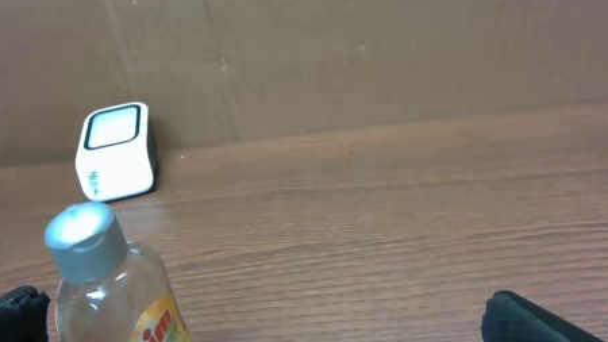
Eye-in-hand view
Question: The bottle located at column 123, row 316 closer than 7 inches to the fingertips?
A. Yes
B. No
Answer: A

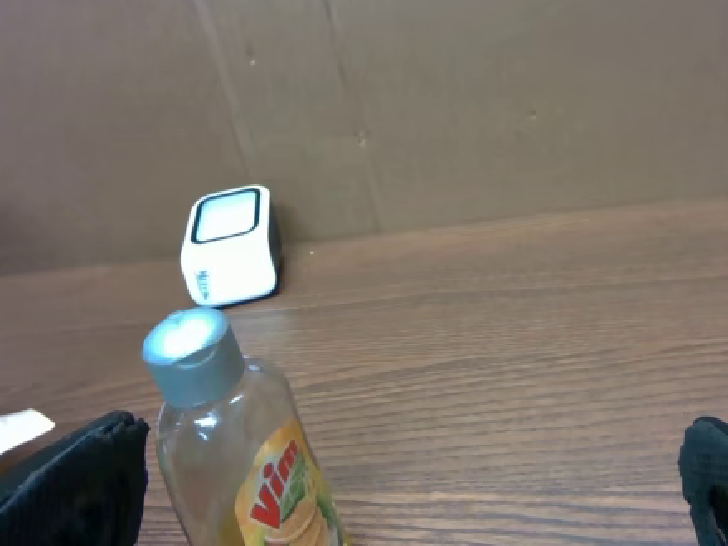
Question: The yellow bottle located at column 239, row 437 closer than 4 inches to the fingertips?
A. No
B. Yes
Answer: A

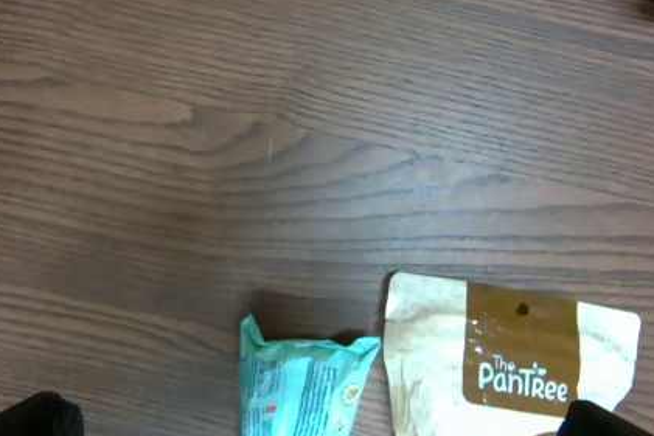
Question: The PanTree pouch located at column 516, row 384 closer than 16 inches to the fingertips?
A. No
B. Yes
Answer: B

